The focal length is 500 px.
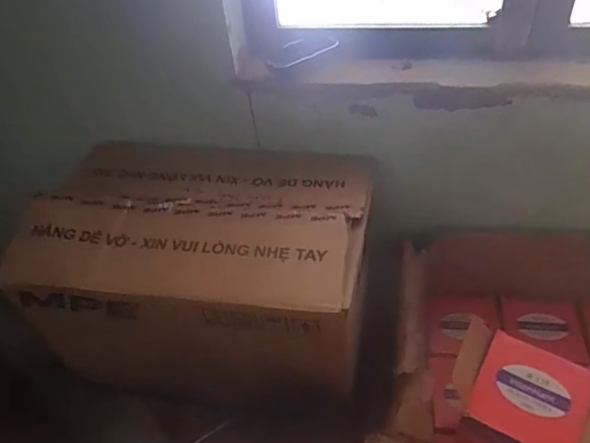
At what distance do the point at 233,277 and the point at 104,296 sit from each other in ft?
0.563

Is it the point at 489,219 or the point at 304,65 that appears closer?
the point at 304,65

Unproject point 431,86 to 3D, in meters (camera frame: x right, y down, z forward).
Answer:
(0.185, -0.183, 0.679)

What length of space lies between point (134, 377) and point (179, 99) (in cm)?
48.9

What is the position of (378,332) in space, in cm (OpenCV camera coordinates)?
(15.3, 20.5, 91.8)

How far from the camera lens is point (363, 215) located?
67.7 centimetres

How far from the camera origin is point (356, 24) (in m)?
0.760

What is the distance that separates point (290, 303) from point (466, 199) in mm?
365

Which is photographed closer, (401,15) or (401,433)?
(401,433)

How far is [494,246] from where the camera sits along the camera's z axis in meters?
0.840

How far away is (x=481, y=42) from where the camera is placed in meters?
0.720

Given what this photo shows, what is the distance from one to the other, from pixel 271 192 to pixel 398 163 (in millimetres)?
207

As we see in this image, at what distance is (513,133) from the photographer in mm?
707

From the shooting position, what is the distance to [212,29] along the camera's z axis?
685 millimetres

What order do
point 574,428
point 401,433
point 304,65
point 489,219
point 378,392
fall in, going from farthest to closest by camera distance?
1. point 378,392
2. point 489,219
3. point 304,65
4. point 401,433
5. point 574,428

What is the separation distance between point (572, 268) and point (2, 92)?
1073mm

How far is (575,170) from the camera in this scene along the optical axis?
0.732 meters

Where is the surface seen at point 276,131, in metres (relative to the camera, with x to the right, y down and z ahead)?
(-0.030, -0.143, 0.798)

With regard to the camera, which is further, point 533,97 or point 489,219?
point 489,219

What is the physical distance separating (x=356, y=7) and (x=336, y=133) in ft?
0.608

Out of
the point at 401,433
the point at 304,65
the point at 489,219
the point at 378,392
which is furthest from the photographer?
the point at 378,392

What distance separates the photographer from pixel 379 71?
0.709 m

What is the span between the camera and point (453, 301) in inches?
35.01
